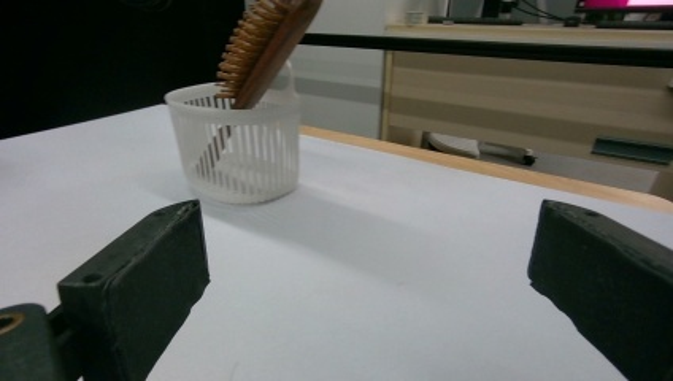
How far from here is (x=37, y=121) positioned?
1.165 metres

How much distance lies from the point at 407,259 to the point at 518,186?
190 mm

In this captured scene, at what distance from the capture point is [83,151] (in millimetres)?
457

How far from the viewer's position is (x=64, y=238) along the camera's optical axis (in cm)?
28.1

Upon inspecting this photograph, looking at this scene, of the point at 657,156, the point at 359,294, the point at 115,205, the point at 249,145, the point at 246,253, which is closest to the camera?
the point at 359,294

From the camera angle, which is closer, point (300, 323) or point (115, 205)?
point (300, 323)

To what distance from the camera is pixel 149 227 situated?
0.075 meters

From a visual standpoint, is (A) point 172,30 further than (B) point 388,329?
Yes

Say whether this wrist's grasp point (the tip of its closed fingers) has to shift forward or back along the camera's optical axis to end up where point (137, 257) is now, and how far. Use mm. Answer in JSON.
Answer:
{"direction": "back", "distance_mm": 48}

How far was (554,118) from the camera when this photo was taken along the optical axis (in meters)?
1.218

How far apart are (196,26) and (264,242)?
149.8cm

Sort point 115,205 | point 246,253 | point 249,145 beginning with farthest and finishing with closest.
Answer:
point 115,205, point 249,145, point 246,253

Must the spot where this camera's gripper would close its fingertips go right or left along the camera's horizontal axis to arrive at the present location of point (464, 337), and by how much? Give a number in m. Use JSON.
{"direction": "right", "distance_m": 0.065}

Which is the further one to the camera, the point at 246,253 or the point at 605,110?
the point at 605,110

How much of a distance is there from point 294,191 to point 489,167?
0.275 meters

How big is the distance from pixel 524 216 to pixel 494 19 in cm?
147.4

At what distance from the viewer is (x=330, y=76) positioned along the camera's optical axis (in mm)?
1563

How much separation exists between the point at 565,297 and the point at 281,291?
7.10 inches

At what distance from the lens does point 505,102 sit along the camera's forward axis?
4.193ft

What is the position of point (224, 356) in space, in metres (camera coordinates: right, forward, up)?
(-0.060, 0.186, -0.090)

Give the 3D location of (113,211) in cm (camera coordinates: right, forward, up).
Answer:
(-20.7, 31.9, -2.0)

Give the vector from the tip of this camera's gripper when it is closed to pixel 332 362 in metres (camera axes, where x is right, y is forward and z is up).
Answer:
(-0.011, 0.071, -0.085)

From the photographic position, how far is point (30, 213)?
316 millimetres

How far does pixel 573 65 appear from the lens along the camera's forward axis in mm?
1121

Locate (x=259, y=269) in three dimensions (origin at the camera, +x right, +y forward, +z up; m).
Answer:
(-0.055, 0.250, -0.057)

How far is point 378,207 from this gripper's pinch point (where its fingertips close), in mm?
220

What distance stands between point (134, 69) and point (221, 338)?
1.486m
